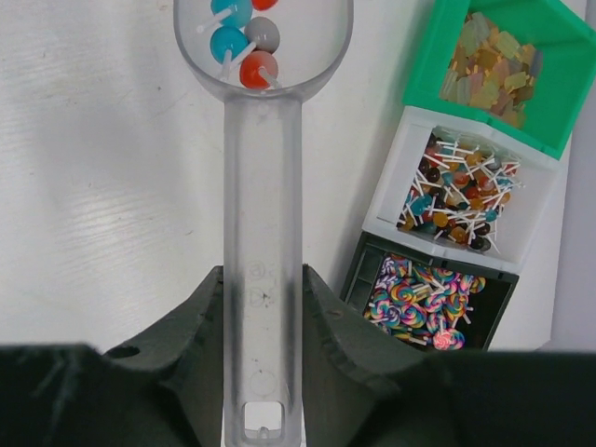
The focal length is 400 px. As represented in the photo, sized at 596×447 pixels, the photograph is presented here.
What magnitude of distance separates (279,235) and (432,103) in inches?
11.34

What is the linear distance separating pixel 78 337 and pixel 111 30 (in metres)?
0.234

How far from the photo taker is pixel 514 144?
0.375m

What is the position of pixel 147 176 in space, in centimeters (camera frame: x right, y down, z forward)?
(-11.7, -3.7, 30.5)

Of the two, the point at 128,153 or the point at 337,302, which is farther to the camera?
the point at 128,153

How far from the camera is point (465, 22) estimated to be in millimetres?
391

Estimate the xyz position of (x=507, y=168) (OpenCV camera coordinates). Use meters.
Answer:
(0.218, -0.058, 0.436)

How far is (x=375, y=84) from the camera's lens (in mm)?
387

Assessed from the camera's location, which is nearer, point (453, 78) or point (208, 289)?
point (208, 289)

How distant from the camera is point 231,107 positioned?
4.82 inches

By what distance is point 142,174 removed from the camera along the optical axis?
302 millimetres

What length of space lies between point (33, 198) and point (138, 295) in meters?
0.110

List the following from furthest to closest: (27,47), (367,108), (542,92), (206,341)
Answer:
(542,92)
(367,108)
(27,47)
(206,341)

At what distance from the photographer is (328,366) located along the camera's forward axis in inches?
2.76

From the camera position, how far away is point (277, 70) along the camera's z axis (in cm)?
12.9

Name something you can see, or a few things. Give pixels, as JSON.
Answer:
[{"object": "clear plastic scoop", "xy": [262, 186]}]

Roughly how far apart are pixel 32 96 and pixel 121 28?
0.076m

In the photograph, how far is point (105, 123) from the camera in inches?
11.06
